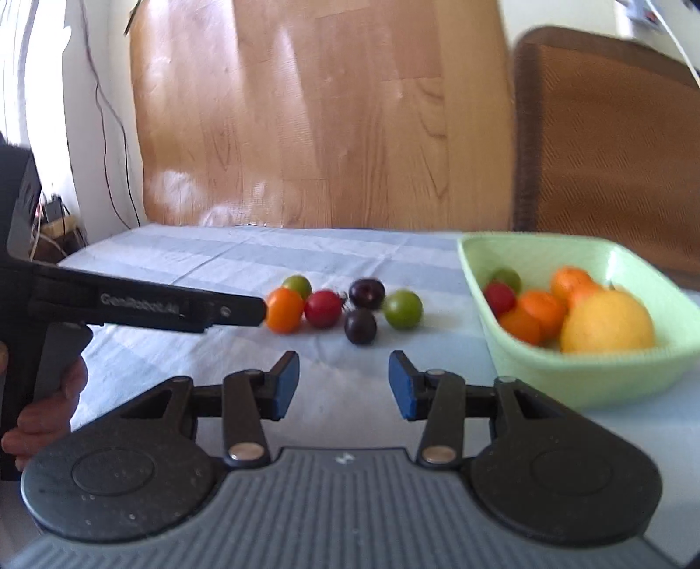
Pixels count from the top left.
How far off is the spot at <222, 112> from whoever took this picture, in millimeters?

507 millimeters

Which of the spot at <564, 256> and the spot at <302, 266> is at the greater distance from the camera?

the spot at <302, 266>

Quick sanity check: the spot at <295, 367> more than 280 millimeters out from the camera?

nope

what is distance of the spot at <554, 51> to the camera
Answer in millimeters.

253 millimeters

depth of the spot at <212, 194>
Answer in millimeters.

585 millimeters

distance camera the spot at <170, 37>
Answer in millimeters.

459 millimeters

